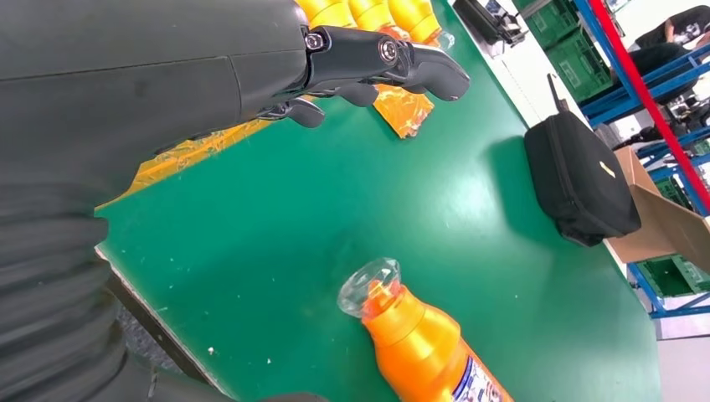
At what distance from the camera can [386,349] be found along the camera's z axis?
32.1 cm

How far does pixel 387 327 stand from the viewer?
31.8cm

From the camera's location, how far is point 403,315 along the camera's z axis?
0.320 metres

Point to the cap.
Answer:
[370,287]

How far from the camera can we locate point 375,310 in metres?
0.322
